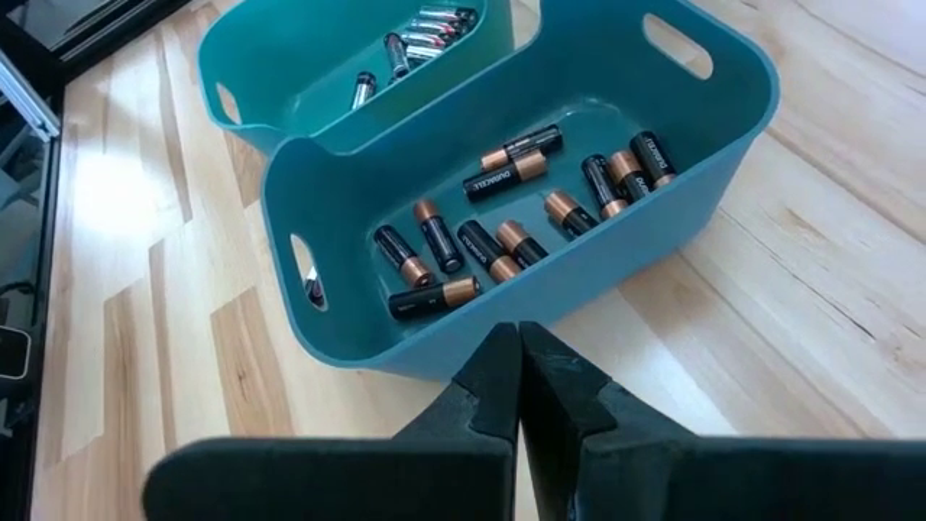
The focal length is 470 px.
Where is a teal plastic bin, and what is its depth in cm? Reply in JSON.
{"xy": [589, 80], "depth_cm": 27.4}
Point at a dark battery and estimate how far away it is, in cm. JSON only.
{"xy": [439, 238], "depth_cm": 26.2}
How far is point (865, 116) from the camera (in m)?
0.230
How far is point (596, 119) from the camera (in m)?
0.278
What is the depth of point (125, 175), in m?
0.438
